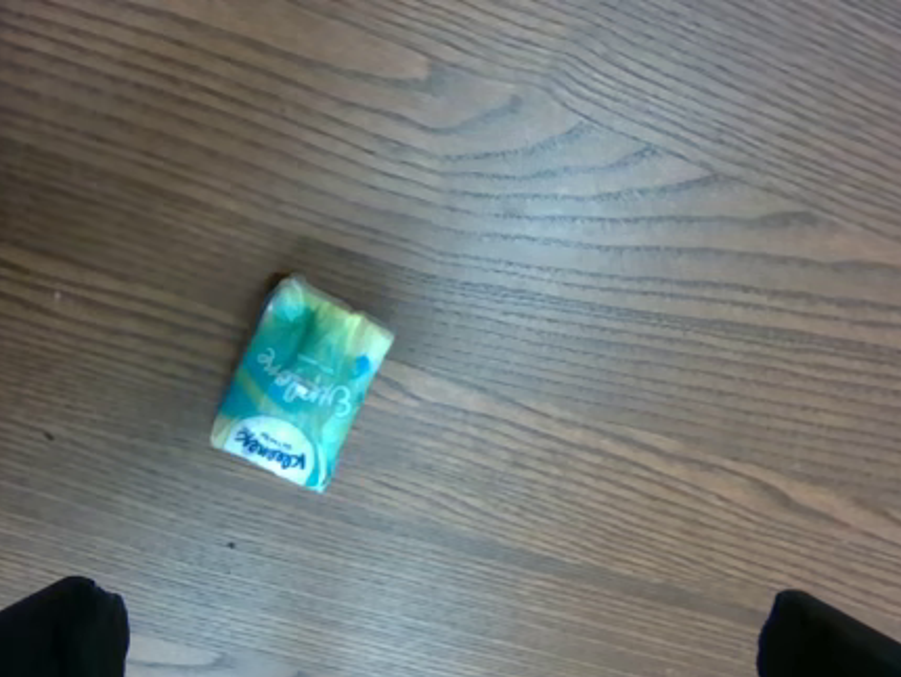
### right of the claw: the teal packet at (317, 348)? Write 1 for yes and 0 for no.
0

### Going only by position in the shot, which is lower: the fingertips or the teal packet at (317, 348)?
The fingertips are lower in the shot.

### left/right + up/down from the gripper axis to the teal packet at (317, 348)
Move 4.5 centimetres to the left and 3.3 centimetres down.

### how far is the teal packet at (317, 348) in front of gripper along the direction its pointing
17.1 centimetres or so.

